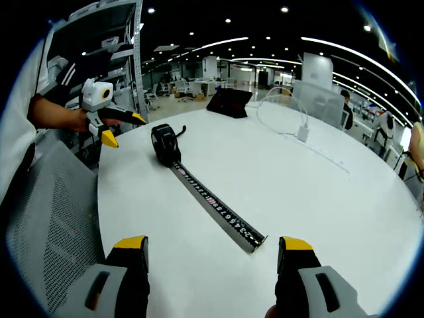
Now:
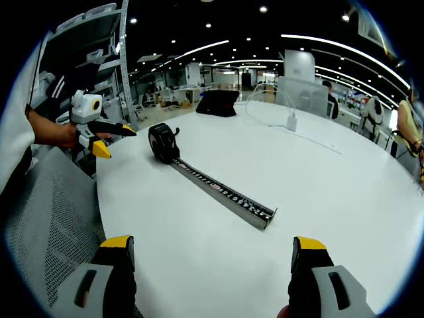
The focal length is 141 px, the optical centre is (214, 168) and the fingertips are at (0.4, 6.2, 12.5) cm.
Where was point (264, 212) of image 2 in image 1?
[254, 236]
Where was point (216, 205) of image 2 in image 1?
[209, 220]
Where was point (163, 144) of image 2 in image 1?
[164, 147]
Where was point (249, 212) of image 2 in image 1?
[239, 235]
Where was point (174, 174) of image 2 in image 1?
[173, 179]
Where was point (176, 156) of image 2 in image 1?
[177, 159]
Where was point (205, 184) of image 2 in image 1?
[200, 196]
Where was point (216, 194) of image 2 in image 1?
[210, 209]
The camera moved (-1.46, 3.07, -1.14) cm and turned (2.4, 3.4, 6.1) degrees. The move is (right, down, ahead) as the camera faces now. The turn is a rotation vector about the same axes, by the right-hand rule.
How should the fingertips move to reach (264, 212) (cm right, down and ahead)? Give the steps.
Same point in image 1: (254, 236)
Lens distortion: too large to triangulate
Depth by eye ≈ 17.4 cm
Right of the camera ≈ 6.7 cm
Down from the camera ≈ 5.9 cm
From the fingertips = (right, down, depth) - fingertips = (6.7, 5.9, 17.4) - (0.4, 6.2, 12.5) = (6.3, -0.3, 4.9) cm
Would closing now pinch that exact spot? no
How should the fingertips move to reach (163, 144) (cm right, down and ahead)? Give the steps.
Same point in image 1: (164, 147)
Lens distortion: small
Without the rotation = (164, 147) rotated by (-2.4, -3.4, -6.1) degrees = (153, 159)
Disparity in y = 159 - 144 = 15 px
Pixels from centre = 159 - 168 = -9 px
Depth = (focal length × move down - pixels from centre × move ahead) / disparity = (141 × 3.07 - (-9) × (-1.14)) / 15 = (432.87 - 10.26) / 15 = 422.61 / 15 = 28.2 cm
Right of the camera ≈ -10.9 cm
Down from the camera ≈ -5.0 cm
From the fingertips = (right, down, depth) - fingertips = (-10.9, -5.0, 28.2) - (0.4, 6.2, 12.5) = (-11.3, -11.2, 15.7) cm
Would closing now pinch that exact spot? no
